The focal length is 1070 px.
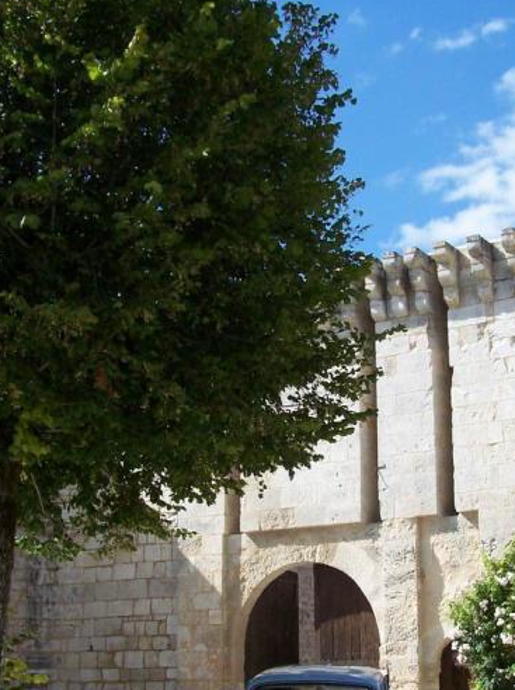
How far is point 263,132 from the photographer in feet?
28.2

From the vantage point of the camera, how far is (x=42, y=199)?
26.2ft

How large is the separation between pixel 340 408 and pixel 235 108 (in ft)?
10.3

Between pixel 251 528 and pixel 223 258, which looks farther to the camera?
pixel 251 528

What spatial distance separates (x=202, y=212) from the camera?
790 centimetres

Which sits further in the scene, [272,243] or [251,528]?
[251,528]

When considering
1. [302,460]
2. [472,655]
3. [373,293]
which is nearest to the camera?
[302,460]

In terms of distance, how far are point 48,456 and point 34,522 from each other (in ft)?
4.51

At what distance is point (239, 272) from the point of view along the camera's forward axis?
29.9ft

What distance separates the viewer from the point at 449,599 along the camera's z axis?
1489 cm

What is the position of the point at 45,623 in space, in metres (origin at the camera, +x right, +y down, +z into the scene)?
(-3.65, 4.80, 18.38)

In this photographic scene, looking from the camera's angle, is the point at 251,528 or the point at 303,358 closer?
the point at 303,358

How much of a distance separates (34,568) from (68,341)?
38.6ft

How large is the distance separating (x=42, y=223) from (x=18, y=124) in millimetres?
754

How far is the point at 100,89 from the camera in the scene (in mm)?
8353

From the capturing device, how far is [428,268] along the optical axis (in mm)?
16108

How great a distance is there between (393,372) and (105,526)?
6854 mm

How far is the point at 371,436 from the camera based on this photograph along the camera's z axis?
1634 cm

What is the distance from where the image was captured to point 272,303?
896 centimetres

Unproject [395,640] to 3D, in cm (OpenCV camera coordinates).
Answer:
(196, 422, 1504)

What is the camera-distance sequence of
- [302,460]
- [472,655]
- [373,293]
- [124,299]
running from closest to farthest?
[124,299] → [302,460] → [472,655] → [373,293]

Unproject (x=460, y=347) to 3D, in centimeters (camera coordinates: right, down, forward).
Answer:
(296, 3, 1557)

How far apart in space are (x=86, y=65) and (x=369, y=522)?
9.75 meters
